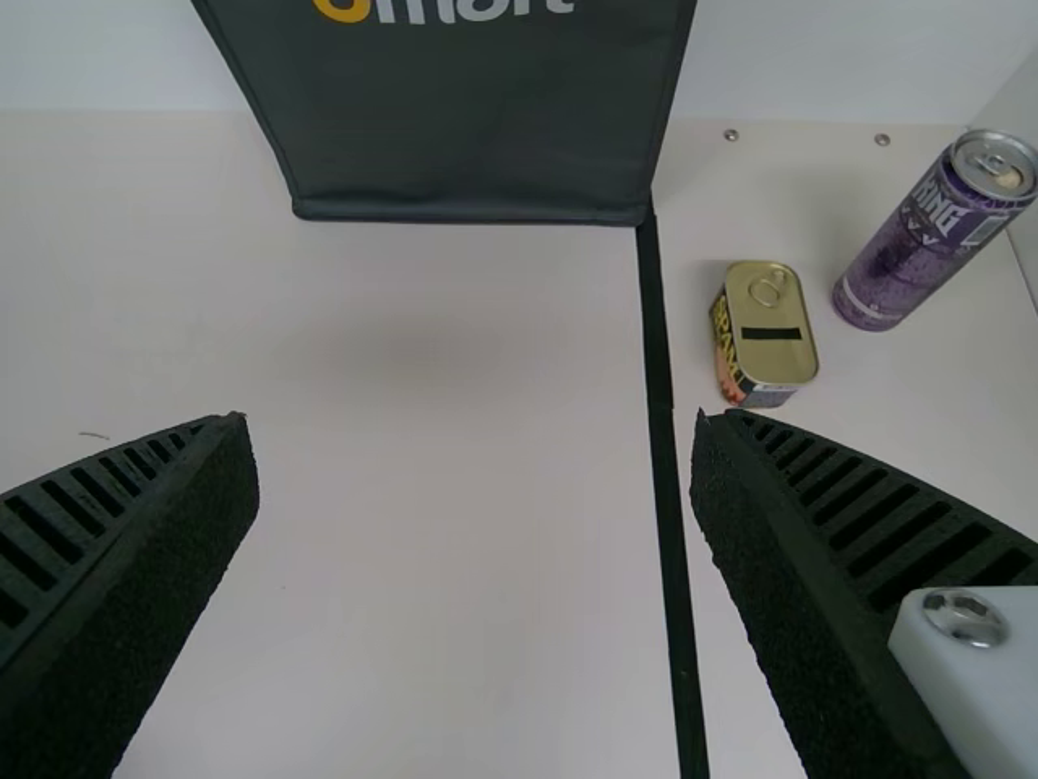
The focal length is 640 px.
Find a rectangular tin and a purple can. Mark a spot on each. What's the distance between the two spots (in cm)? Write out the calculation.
Rectangular tin: at (766, 335), depth ≈ 44.5 cm
Purple can: at (926, 244), depth ≈ 40.8 cm
Offset in the image plane ≈ 10.6 cm
Depth offset = 44.5 - 40.8 = 3.7 cm
Total distance = sqrt(offset in the image plane^2 + depth offset^2) = sqrt(10.6^2 + 3.7^2) = 11.2 cm
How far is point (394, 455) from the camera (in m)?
0.452
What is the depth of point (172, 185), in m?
0.552
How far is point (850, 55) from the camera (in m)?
0.535
